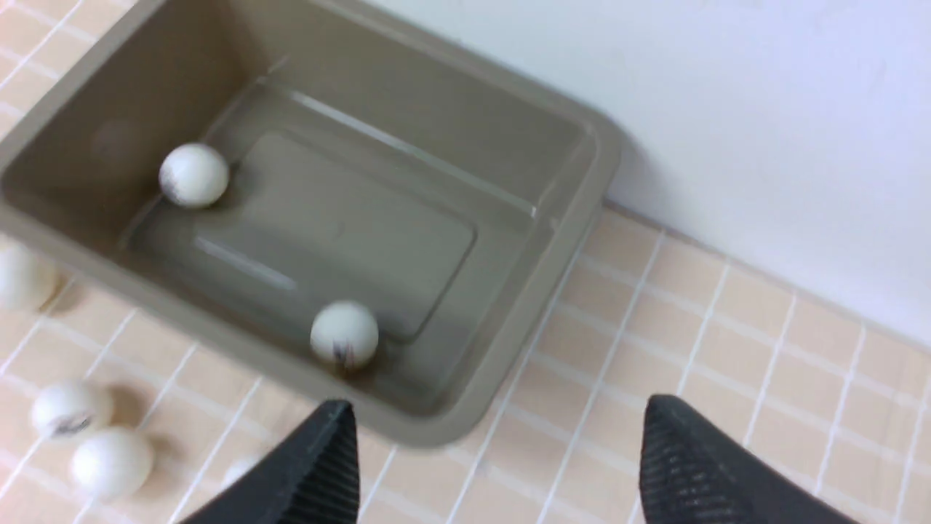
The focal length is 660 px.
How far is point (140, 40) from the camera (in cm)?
39.8
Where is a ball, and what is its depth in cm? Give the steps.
Location: (195, 169)
Edge pixels: (173, 201), (214, 150)
Span in the image = sqrt((214 - 173)^2 + (201 - 150)^2) = 65 px
Physical span: about 4.3 cm
Distance from the camera = focal length * physical span / span in the image = 660 * 4.3 / 65 = 43.7 cm
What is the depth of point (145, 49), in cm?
40.3
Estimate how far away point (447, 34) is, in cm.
40.3
